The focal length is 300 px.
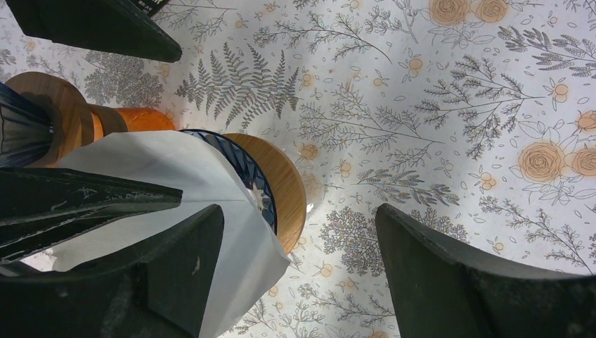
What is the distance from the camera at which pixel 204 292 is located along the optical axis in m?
0.120

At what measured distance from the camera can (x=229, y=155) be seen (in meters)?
0.153

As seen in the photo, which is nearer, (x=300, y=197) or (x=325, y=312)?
(x=300, y=197)

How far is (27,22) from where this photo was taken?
15.2 centimetres

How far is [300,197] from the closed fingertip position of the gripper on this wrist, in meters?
0.053

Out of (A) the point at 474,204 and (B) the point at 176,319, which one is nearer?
(B) the point at 176,319

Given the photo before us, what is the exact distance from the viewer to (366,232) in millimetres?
335

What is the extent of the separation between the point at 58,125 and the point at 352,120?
0.269 m

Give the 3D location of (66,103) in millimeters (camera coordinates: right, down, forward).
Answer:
(-189, -55, 242)

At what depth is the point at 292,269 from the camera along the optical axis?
354 mm

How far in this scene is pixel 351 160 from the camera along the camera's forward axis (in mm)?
337

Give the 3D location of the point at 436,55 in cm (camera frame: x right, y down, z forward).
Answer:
(14.2, -12.2, 31.6)

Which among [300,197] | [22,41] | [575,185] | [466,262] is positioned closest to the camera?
[466,262]

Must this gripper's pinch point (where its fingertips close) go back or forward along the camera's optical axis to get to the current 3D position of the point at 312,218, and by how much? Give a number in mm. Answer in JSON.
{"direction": "forward", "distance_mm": 198}

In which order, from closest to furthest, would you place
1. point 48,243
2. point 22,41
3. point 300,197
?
point 48,243, point 300,197, point 22,41

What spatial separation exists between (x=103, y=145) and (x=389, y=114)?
270 mm

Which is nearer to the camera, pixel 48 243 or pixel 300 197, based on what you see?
pixel 48 243

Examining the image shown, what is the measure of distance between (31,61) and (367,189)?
49.4 cm

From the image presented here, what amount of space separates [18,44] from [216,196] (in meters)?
0.491

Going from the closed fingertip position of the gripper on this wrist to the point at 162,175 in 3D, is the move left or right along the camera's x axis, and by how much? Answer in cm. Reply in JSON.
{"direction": "left", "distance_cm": 6.7}

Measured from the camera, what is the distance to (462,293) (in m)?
0.070

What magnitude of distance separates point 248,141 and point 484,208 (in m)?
0.254

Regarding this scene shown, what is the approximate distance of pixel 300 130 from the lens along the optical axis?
348mm

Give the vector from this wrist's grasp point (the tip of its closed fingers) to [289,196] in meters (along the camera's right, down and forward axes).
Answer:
(-0.007, -0.002, 0.052)

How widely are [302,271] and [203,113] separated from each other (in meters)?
0.223

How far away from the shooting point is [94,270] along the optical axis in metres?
0.070

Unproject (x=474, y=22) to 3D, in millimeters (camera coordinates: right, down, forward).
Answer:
(178, -152, 307)
